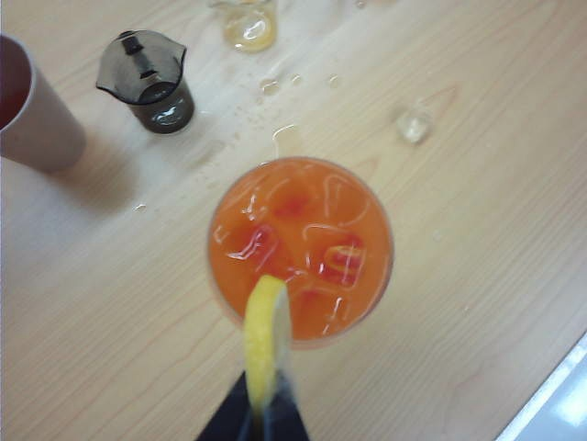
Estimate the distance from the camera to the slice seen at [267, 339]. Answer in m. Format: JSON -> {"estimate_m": 0.098}
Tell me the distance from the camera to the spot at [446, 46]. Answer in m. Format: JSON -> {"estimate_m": 0.389}
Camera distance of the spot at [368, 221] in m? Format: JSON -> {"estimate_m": 0.152}
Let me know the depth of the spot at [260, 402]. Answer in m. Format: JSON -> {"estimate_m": 0.090}
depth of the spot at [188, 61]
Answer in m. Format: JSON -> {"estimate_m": 0.370}
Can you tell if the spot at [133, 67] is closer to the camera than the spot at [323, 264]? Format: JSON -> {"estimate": false}
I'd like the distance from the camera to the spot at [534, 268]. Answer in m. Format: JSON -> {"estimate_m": 0.351}
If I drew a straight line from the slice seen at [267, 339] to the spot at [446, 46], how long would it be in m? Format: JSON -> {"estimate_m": 0.376}
